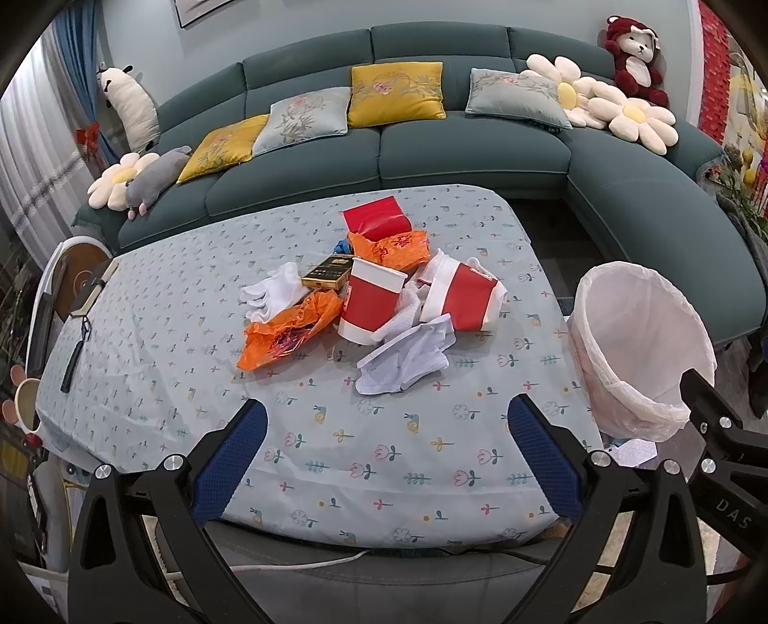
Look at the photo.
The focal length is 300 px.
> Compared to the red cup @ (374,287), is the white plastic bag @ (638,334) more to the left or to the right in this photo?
Right.
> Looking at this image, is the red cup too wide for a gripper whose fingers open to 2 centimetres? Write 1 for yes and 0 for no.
1
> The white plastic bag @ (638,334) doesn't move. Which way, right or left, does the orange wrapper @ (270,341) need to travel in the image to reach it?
Right.
